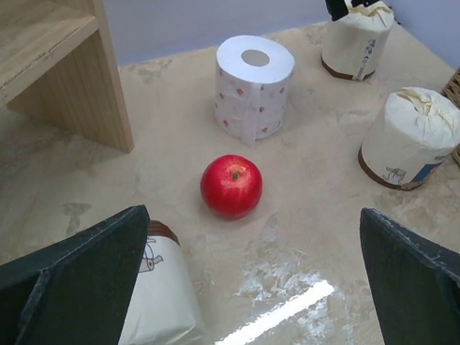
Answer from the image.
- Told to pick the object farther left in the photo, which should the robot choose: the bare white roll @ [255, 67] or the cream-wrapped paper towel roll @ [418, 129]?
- The bare white roll
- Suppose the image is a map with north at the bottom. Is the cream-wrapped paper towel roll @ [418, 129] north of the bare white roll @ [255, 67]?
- Yes
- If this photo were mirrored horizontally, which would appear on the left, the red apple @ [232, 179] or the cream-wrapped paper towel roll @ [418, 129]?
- The cream-wrapped paper towel roll
